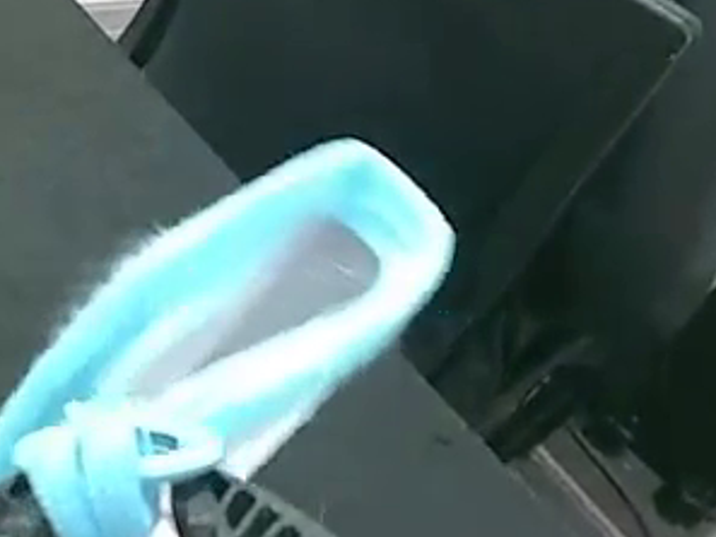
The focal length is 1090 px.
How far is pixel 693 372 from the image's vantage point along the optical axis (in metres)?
1.632

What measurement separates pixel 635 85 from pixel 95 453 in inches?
20.99

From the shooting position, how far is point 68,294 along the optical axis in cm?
45.0

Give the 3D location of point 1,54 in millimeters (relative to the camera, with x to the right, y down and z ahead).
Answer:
(-179, -109, 535)

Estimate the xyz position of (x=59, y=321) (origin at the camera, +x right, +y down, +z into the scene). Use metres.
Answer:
(-0.123, 0.022, 0.439)

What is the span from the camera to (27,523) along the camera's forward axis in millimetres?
114

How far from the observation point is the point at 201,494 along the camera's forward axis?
0.402 feet

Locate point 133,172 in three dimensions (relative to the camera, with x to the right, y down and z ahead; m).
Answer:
(-0.109, -0.048, 0.525)

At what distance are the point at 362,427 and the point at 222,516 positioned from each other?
0.371 metres

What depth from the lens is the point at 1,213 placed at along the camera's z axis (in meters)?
0.462

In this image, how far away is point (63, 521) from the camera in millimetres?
117

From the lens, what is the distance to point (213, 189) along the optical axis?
1.794 ft

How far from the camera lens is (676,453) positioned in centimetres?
169.7

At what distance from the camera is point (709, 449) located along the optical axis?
165.8cm
